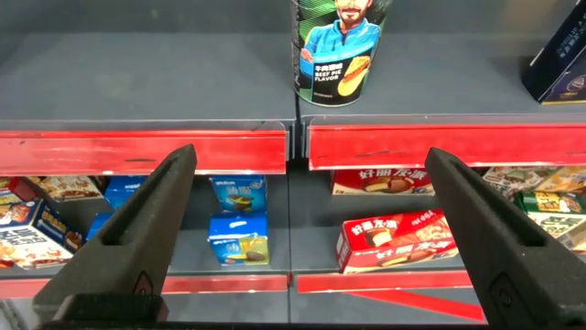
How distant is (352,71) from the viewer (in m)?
0.260

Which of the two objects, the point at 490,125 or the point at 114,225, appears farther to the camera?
the point at 490,125

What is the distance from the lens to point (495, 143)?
28.0cm

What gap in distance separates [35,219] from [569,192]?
90.6 centimetres

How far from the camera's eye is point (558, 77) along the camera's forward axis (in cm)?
26.2

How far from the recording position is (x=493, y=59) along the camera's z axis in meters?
0.326

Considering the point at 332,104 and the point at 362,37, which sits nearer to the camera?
the point at 362,37

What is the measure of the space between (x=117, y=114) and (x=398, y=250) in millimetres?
481

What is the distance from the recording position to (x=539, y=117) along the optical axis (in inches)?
10.87

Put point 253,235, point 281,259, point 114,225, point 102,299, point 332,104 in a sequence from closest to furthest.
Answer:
point 102,299 → point 114,225 → point 332,104 → point 253,235 → point 281,259

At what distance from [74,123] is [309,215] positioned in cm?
47.8

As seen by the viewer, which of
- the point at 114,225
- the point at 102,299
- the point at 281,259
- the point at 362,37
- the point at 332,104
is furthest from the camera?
the point at 281,259

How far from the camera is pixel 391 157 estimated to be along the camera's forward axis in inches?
11.21

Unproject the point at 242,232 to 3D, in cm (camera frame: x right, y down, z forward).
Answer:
(-8.1, 10.8, 48.0)

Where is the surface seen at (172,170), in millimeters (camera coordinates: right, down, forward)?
(-42, 2, 104)

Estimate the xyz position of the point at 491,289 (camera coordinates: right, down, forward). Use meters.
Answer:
(0.056, 0.035, 0.084)

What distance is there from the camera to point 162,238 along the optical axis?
9.1 centimetres

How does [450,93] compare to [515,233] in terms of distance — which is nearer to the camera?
[515,233]

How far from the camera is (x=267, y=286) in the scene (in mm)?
578

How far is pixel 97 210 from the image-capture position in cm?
59.6

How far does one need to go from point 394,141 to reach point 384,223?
301 millimetres

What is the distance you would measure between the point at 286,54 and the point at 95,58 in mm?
195

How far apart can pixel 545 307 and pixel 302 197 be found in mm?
611
